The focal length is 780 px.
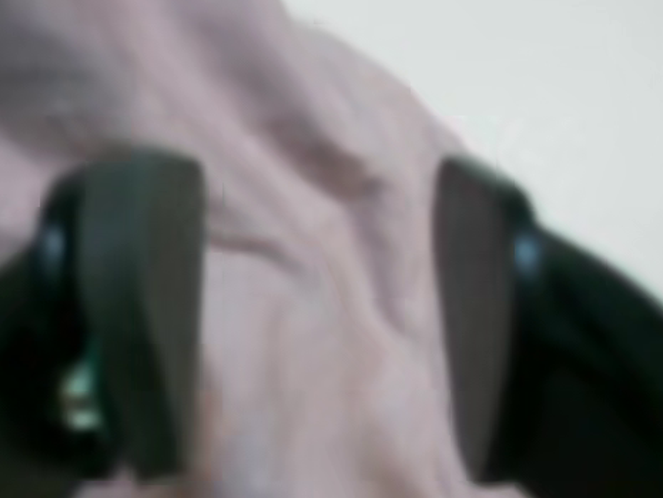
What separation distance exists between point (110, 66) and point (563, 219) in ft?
0.425

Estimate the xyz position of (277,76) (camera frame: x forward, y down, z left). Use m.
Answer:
(0.191, -0.042, 0.013)

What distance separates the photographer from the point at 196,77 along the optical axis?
189mm

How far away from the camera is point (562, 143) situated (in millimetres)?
223

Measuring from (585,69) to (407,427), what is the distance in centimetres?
11.3

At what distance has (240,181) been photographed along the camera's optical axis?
0.624 feet

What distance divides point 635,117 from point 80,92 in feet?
0.517

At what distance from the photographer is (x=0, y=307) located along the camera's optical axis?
8.5cm

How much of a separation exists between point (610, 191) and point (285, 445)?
11.8cm

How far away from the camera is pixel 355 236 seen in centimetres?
20.1

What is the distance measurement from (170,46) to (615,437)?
146mm

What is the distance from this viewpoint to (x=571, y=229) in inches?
8.80

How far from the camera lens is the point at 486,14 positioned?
21.5 cm

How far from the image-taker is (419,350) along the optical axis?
20.7cm

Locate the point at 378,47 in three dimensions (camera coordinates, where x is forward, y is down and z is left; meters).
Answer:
(0.204, -0.052, -0.012)

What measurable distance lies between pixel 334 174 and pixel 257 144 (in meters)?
0.021

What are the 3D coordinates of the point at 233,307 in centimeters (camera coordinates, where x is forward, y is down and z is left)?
(19.0, 1.4, 2.4)

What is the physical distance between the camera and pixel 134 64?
0.176 meters
